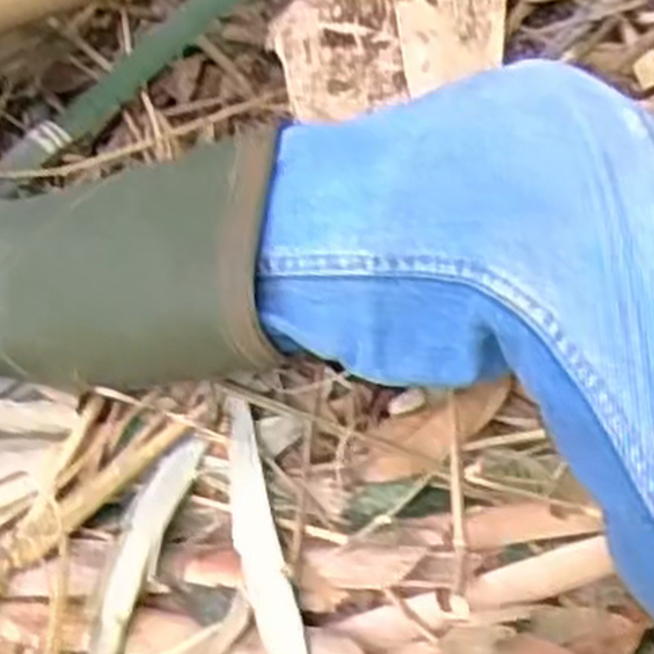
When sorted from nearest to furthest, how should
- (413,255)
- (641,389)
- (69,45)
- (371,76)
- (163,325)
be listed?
(641,389)
(413,255)
(163,325)
(371,76)
(69,45)

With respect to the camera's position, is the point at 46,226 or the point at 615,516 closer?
the point at 615,516

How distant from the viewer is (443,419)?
1.971 feet

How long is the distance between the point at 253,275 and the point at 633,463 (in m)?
0.21

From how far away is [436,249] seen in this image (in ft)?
1.73

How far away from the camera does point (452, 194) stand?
0.52 m

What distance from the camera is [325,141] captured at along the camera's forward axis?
22.65 inches

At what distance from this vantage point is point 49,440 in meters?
0.64

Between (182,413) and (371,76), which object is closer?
(182,413)

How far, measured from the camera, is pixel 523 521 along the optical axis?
1.860ft

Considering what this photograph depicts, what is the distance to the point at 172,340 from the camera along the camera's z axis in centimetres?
58.7

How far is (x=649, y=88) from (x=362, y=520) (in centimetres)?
35.3

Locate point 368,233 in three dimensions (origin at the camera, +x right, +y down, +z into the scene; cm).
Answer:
(2.1, -4.6, 53.6)

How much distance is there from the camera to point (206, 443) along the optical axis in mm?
612

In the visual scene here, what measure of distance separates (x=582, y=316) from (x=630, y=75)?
346 mm

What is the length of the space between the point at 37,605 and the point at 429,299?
0.865 feet

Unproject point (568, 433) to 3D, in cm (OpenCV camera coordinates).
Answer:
(10.8, 4.8, 49.2)

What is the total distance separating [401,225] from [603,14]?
331mm

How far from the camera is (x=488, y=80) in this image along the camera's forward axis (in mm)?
544

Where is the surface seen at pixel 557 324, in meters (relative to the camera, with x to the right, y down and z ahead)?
(0.102, -0.001, 0.488)

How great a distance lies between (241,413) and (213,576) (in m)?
0.10

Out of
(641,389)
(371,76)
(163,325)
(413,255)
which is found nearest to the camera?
(641,389)
